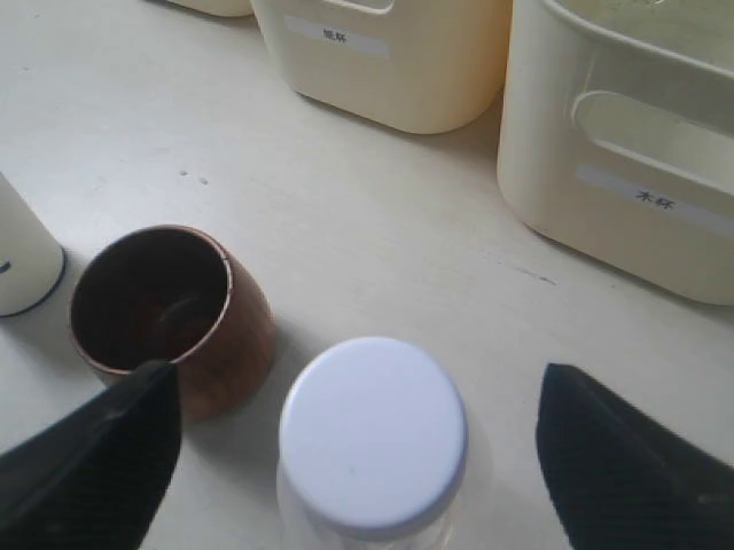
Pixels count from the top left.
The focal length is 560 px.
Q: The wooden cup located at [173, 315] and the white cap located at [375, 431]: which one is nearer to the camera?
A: the white cap
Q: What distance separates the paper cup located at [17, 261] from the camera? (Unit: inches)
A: roughly 11.3 inches
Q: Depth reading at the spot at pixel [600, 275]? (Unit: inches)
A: roughly 11.9 inches
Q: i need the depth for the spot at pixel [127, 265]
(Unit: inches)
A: roughly 9.7 inches
